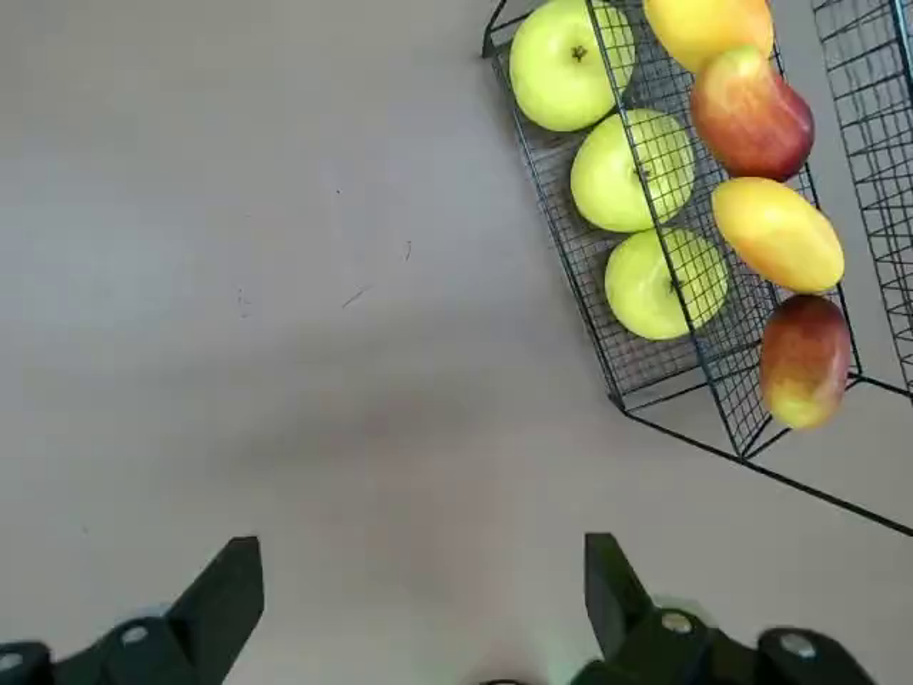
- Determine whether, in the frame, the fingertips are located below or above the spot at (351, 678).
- above
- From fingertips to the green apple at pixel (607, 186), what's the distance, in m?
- about 0.412 m
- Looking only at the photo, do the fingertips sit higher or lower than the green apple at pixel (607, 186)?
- lower
